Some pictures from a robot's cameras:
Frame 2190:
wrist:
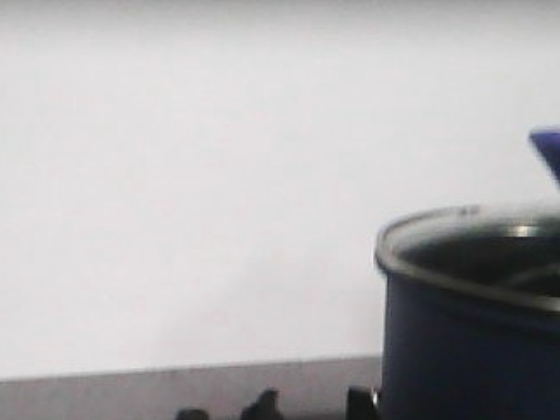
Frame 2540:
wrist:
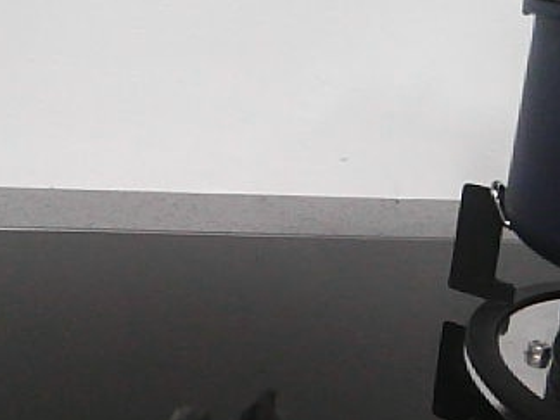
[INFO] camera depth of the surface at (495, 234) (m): 0.375
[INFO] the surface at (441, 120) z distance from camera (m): 0.570
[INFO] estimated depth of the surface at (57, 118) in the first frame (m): 0.530
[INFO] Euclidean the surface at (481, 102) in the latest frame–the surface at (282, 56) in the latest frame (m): 0.135
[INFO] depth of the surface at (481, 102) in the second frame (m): 0.569
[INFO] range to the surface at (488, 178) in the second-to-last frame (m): 0.605
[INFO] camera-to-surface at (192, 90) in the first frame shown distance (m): 0.546
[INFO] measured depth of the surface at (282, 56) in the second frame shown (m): 0.543
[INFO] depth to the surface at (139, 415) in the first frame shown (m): 0.514
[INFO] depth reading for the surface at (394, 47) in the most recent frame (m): 0.551
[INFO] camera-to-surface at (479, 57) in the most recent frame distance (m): 0.560
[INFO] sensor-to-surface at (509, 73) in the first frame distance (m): 0.593
